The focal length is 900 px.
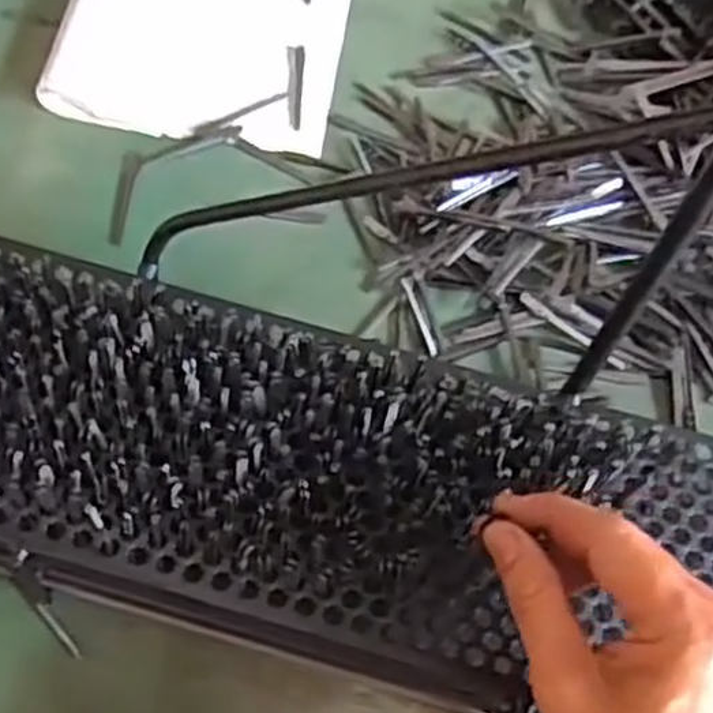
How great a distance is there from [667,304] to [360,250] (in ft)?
0.57

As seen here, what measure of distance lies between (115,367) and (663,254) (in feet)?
0.72

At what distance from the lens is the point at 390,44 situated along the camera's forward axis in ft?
2.02

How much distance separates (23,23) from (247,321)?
309 millimetres

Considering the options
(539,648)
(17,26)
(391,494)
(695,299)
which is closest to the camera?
(539,648)

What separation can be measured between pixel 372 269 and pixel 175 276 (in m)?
0.11

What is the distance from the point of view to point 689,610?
0.27 m

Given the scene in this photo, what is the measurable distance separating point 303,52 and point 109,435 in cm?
33.3

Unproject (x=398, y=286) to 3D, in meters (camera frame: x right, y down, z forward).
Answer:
(0.023, -0.038, 0.519)

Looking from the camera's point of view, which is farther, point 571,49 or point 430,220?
point 571,49

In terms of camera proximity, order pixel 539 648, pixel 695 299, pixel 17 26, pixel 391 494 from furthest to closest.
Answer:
pixel 17 26 > pixel 695 299 > pixel 391 494 > pixel 539 648

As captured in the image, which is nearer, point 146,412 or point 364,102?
point 146,412

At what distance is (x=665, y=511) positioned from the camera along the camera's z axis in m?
0.39

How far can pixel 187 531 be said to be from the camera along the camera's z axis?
355mm

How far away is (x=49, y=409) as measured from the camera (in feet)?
1.20

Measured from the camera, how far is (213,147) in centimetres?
55.6

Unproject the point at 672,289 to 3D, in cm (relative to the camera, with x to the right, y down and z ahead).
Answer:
(17.6, -3.6, 52.5)

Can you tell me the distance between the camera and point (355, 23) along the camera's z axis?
2.054 feet

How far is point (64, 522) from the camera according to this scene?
352 mm

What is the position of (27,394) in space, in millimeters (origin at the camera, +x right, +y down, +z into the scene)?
(-138, 16, 367)

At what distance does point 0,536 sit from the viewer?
1.141 ft

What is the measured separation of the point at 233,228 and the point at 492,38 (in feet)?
0.75
